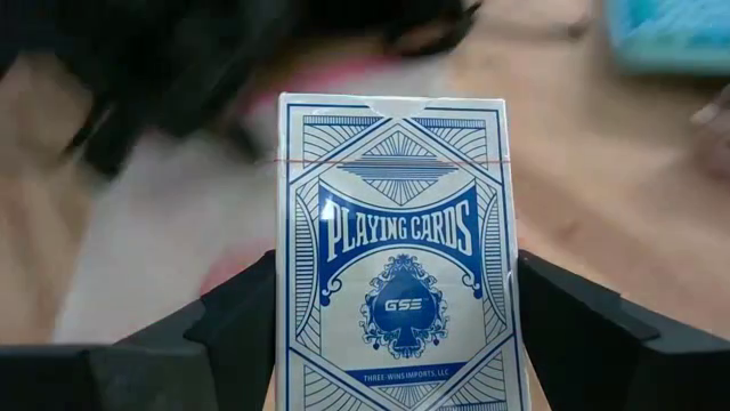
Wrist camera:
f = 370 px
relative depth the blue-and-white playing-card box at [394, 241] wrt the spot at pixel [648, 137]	-184 mm
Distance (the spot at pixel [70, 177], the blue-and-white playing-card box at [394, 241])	393 mm
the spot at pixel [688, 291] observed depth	224 mm
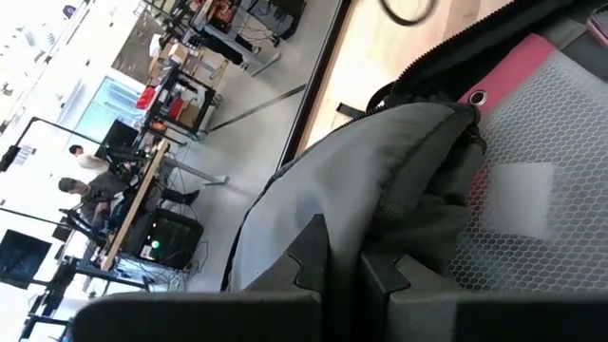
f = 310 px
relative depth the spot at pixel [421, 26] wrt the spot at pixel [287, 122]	-2495 mm
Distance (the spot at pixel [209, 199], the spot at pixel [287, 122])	1415 mm
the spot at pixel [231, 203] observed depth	3103 mm
